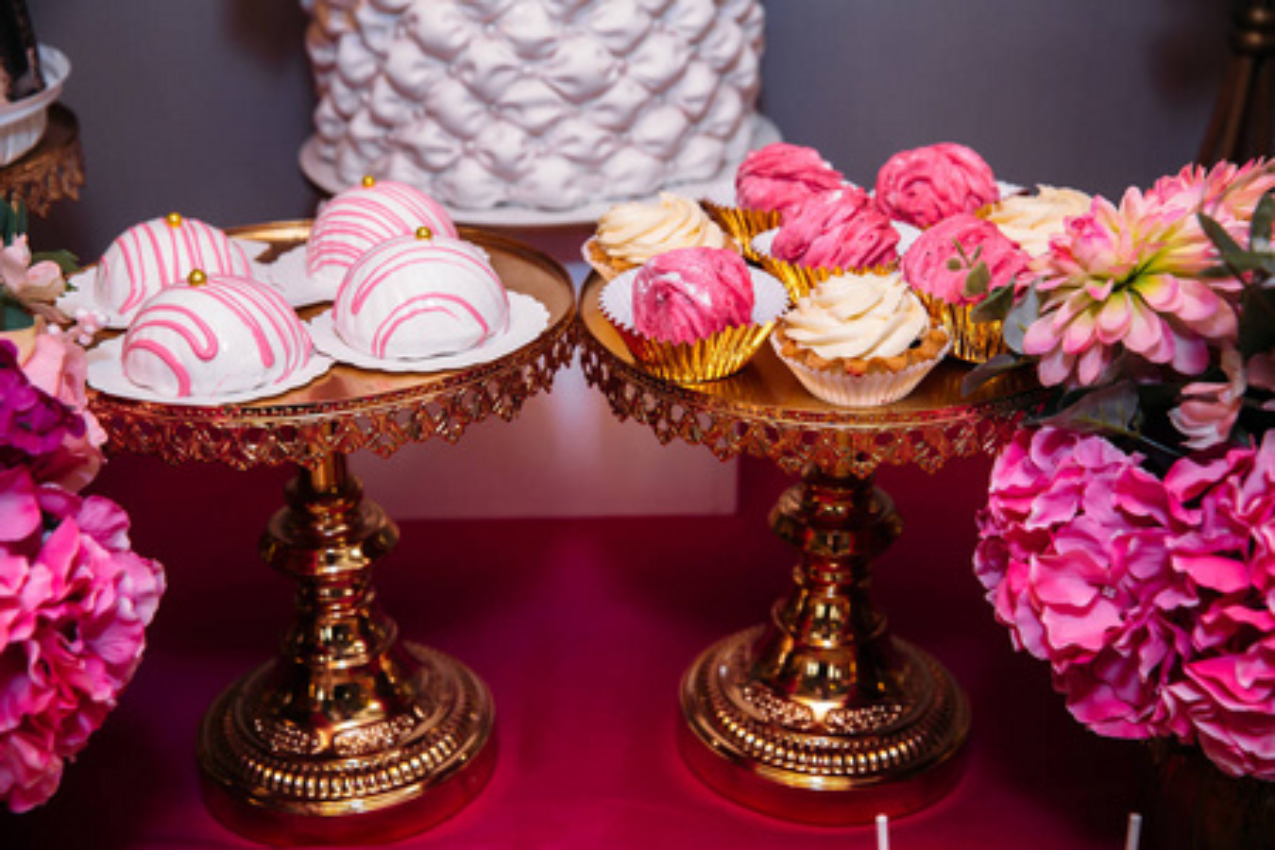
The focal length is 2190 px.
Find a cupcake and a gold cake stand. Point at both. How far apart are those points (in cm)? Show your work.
Cupcake: at (692, 313), depth ≈ 88.1 cm
Gold cake stand: at (828, 630), depth ≈ 102.9 cm
Difference in the image plane ≈ 15.7 cm
Depth difference = 102.9 - 88.1 = 14.8 cm
Total distance = √(difference in the image plane² + depth difference²) = √(15.7² + 14.8²) = 21.6 cm
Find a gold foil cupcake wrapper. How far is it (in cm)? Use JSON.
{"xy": [698, 352], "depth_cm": 88.7}
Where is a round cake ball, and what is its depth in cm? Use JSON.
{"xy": [213, 338], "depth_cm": 87.3}
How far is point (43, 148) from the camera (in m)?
1.16
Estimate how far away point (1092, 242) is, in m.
0.81
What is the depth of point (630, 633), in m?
1.13
